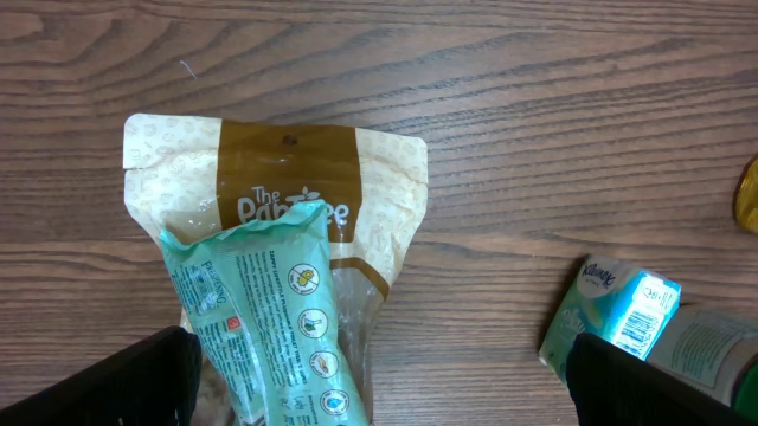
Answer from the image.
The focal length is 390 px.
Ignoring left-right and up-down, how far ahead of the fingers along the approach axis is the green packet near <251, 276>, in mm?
60

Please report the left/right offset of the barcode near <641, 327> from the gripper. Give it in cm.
13.1 to the right

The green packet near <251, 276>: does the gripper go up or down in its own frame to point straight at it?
down

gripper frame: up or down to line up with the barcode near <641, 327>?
down

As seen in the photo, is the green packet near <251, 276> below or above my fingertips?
above

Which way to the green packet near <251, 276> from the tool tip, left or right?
left

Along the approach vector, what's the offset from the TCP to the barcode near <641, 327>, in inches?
3.0

